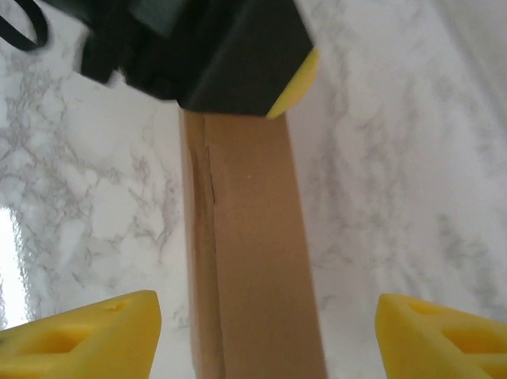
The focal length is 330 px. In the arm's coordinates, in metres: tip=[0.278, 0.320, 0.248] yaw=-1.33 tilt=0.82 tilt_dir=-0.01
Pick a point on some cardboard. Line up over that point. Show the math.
Cardboard: pixel (254, 317)
Spot straight below the gripper: (230, 306)
Error right in the image ≈ 0.012 m
Error up in the image ≈ -0.005 m
Image right, in the arm's axes = (cos(yaw), sin(yaw)) = (cos(-1.33), sin(-1.33)) = (0.238, -0.971)
Image up, in the arm's axes = (-sin(yaw), cos(yaw)) = (0.971, 0.238)
Move = error right * image right + error up * image up = 0.012 * (0.238, -0.971) + (-0.005) * (0.971, 0.238) = (-0.002, -0.013) m
New position = tip + move = (0.278, 0.320) + (-0.002, -0.013) = (0.276, 0.307) m
Length of the move = sqrt((-0.002)^2 + (-0.013)^2) = 0.013 m
Lined up before moving (within 0.02 m)? 0.013 < 0.02, so yes
